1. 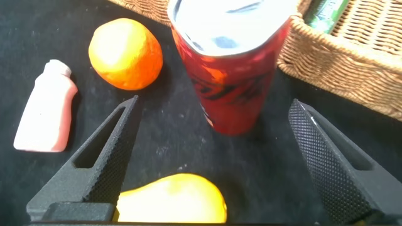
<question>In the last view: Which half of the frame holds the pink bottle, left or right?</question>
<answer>Left</answer>
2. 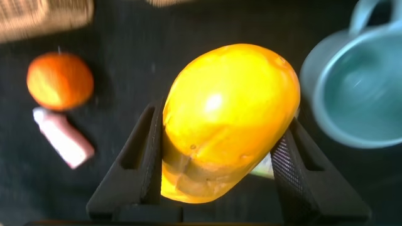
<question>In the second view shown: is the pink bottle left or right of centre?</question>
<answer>Left</answer>
